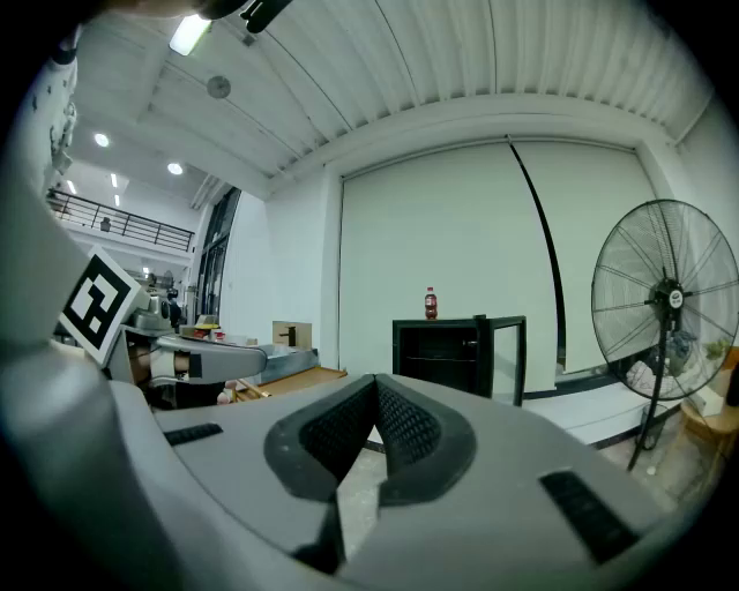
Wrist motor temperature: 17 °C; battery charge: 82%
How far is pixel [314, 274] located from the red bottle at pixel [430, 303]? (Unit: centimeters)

Straight line: 107 centimetres.

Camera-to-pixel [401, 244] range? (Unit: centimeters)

140 centimetres from the camera.

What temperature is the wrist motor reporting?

The wrist motor is reporting 17 °C.

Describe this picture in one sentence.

A fisheye view past a grey and black gripper shows a bright indoor space with a small black cabinet, a large fan on the right, and pale blinds behind them.

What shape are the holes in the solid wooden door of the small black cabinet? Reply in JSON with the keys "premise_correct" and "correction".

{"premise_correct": false, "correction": "The small black cabinet's door is not solid wood; it has a clear panel in a dark frame."}

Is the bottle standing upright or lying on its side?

The bottle is standing upright.

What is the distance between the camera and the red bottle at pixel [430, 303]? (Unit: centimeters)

85 centimetres from the camera.

